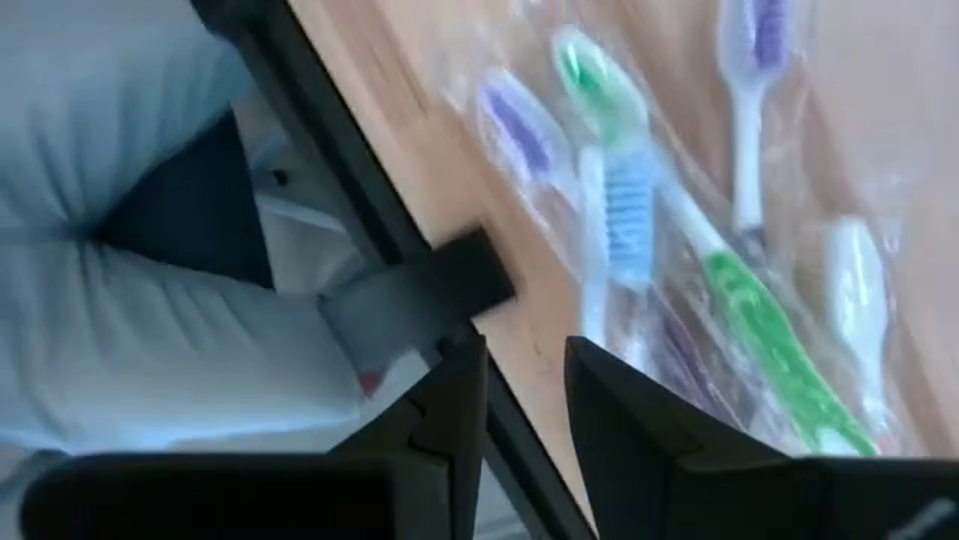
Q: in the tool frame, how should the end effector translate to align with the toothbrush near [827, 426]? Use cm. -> Just 7.8cm right and 2.4cm down.
